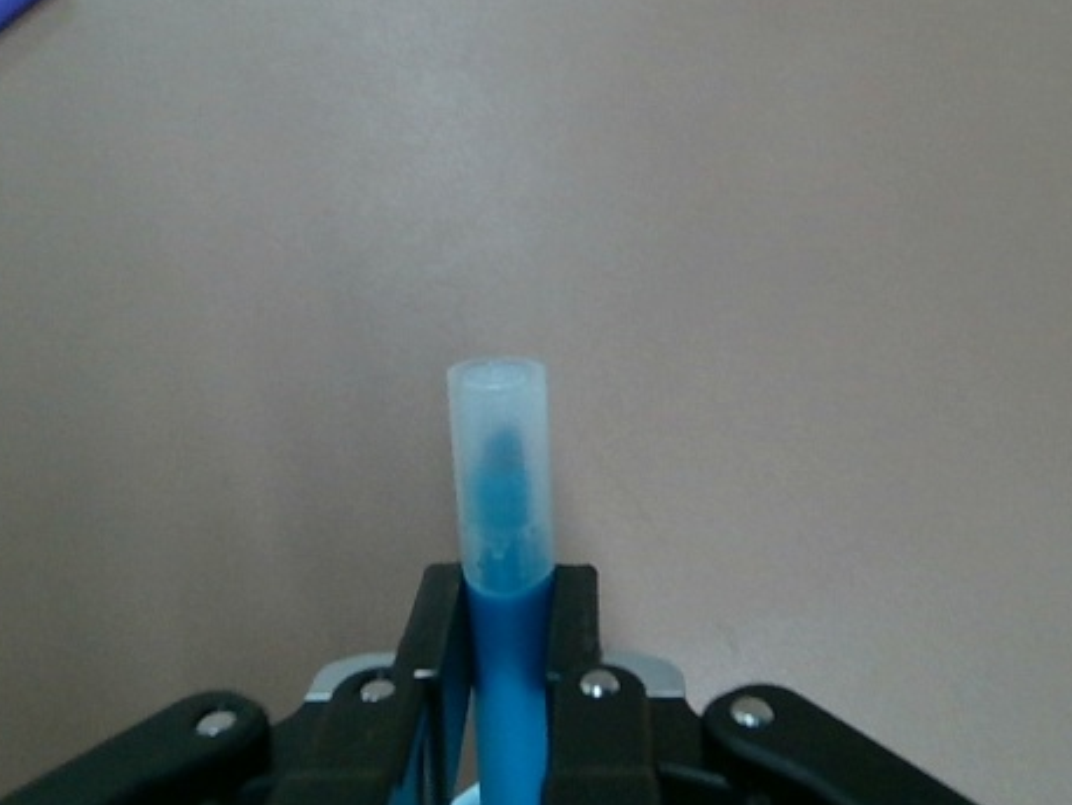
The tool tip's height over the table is 135 millimetres.
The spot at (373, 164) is 0 millimetres above the table.
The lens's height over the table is 307 millimetres.
